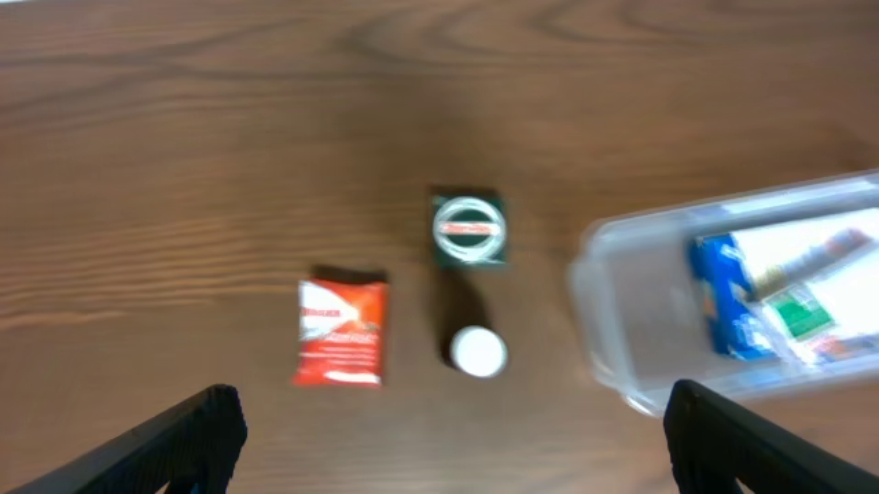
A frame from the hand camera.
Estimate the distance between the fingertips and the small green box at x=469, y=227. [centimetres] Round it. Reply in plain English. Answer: 30 cm.
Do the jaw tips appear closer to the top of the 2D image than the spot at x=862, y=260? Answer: No.
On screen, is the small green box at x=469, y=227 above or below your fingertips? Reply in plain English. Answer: In the image, the small green box at x=469, y=227 is above the fingertips.
